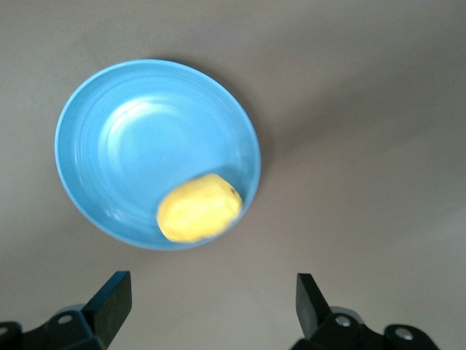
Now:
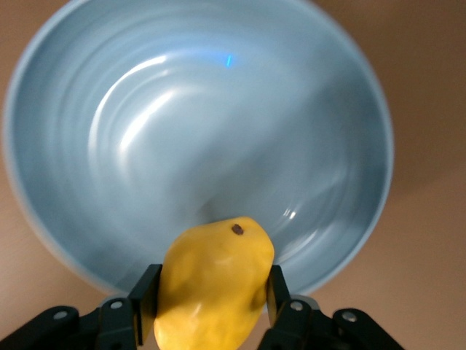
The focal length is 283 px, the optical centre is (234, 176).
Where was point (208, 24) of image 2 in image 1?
[182, 85]
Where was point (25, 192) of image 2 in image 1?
[56, 145]
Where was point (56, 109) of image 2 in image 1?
[89, 104]
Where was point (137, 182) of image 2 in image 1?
[120, 155]
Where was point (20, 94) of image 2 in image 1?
[77, 94]
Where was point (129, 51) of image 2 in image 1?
[138, 86]
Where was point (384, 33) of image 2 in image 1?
[265, 110]
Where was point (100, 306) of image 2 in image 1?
on the gripper
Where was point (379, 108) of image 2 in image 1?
[255, 145]
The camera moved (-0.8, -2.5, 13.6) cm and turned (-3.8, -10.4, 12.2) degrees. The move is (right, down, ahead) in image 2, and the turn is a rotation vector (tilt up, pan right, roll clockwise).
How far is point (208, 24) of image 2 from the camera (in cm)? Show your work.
In image 1: (182, 85)
Lens distortion: small
Corrected for the turn = (182, 85) rotated by (3.8, 10.4, -12.2) degrees = (213, 74)
Shift in y = 74 - 24 = 50 px
Pixels from centre = 74 - 176 = -102 px
Depth = (focal length * move down - pixels from centre * move ahead) / shift = (283 * (-2.5) - (-102) * 13.6) / 50 = (-707.5 - (-1387.2)) / 50 = 679.7 / 50 = 13.6 cm
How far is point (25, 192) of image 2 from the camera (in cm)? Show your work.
In image 1: (56, 145)
Lens distortion: small
Corrected for the turn = (56, 145) rotated by (3.8, 10.4, -12.2) degrees = (116, 160)
Shift in x = 116 - 25 = 91 px
Pixels from centre = 116 - 234 = -118 px
Depth = (focal length * move right - pixels from centre * move ahead) / shift = (283 * (-0.8) - (-118) * 13.6) / 91 = (-226.4 - (-1604.8)) / 91 = 1378.4 / 91 = 15.1 cm
